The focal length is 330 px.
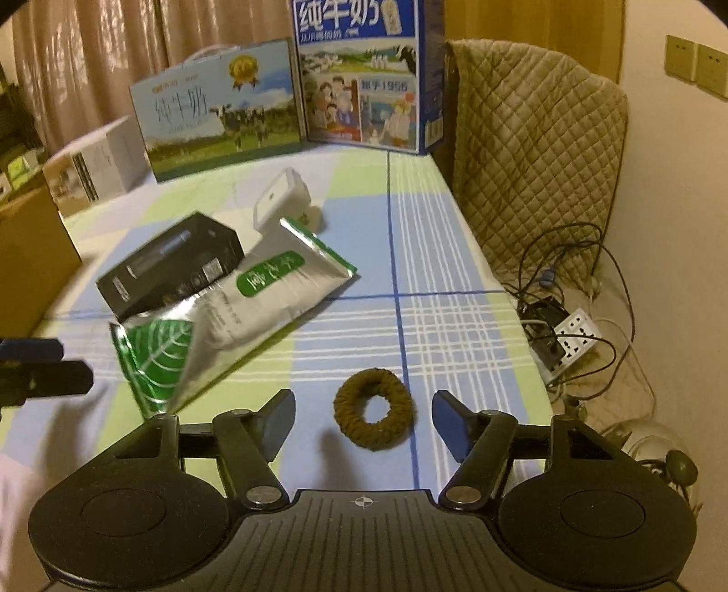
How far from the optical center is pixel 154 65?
95.6 centimetres

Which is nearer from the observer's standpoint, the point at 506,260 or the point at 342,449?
the point at 342,449

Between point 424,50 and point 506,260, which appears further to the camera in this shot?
point 506,260

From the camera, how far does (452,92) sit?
47.9cm

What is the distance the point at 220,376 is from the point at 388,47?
462 mm

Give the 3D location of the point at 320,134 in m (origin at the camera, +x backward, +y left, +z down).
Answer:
(-0.530, 0.072, -0.312)

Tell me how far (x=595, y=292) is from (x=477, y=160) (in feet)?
1.51

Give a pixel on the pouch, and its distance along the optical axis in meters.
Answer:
[228, 314], 0.216 meters

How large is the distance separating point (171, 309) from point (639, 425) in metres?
0.51

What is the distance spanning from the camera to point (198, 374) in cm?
20.9

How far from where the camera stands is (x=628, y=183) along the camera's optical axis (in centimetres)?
53.4

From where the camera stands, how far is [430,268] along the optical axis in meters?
0.29

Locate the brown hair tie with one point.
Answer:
[373,408]

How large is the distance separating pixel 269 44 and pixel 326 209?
0.30 m

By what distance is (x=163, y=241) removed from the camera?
275 millimetres

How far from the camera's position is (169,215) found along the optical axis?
40.9cm

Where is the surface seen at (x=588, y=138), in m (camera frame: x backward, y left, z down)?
(-0.506, -0.456, -0.356)

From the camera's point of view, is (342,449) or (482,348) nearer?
(342,449)

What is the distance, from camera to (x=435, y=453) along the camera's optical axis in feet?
0.59
